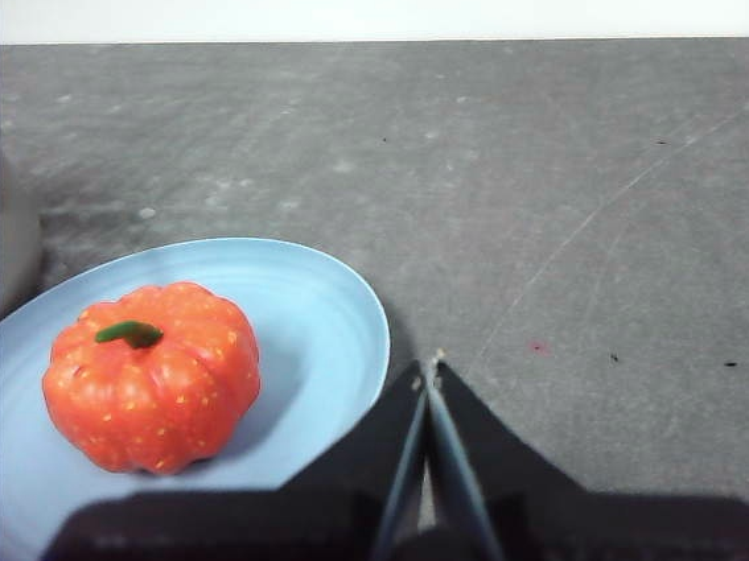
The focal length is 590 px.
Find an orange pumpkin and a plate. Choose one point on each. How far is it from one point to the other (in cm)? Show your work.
Orange pumpkin: pixel (151, 378), depth ≈ 22.2 cm
Plate: pixel (316, 316), depth ≈ 31.8 cm
Difference across the image ≈ 4.5 cm
Depth difference = 31.8 - 22.2 = 9.6 cm
Total distance = √(difference across the image² + depth difference²) = √(4.5² + 9.6²) = 10.6 cm
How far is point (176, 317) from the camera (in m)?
0.242
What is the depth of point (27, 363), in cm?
29.4
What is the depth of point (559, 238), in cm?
37.1
